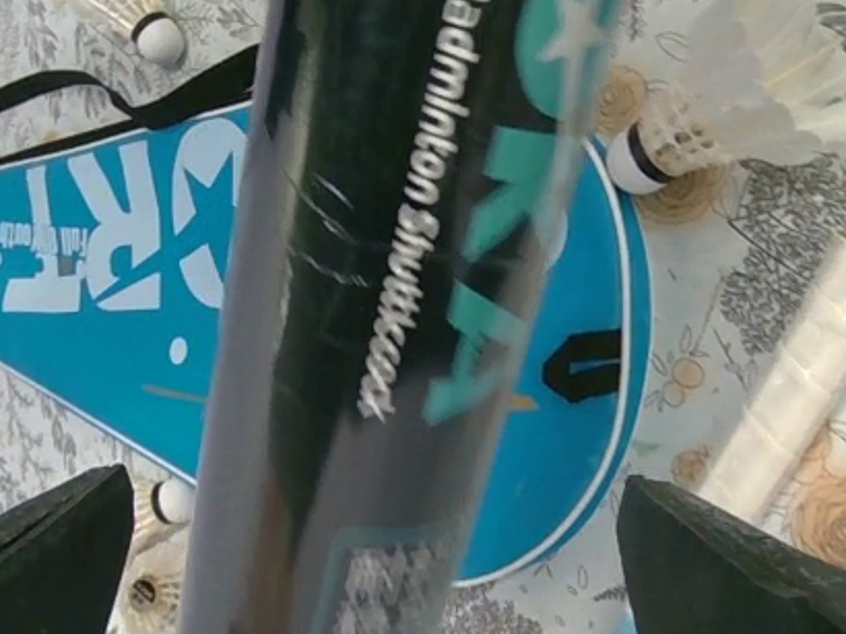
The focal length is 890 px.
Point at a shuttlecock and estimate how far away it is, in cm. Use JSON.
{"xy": [760, 102], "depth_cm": 28.5}
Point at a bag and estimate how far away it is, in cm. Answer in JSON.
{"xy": [54, 252], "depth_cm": 61.1}
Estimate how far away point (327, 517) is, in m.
0.183
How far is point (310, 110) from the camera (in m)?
0.159
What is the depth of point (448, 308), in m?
0.167
